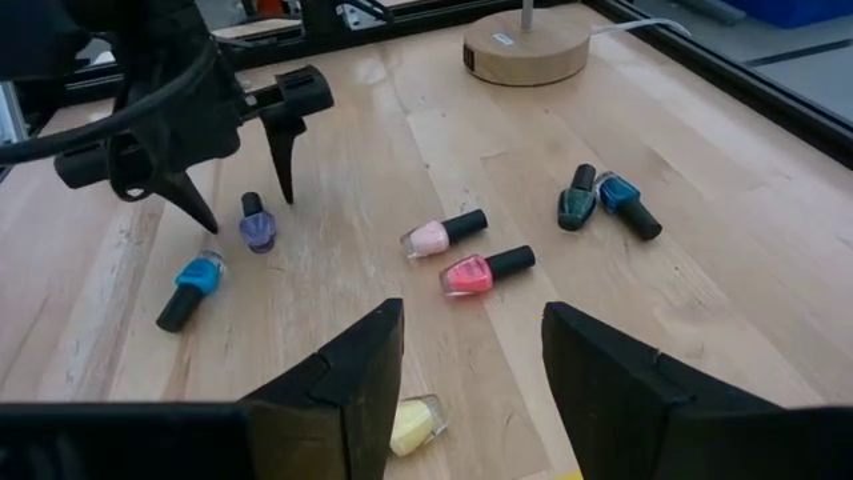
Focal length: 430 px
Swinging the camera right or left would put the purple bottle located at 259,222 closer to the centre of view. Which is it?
Left
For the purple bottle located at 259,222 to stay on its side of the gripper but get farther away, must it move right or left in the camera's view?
Left
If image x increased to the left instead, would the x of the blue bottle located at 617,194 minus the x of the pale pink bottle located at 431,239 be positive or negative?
Negative
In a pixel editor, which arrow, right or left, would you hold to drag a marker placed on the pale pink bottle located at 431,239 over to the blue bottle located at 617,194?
Right
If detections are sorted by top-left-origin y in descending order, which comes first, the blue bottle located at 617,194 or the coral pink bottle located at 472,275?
The coral pink bottle
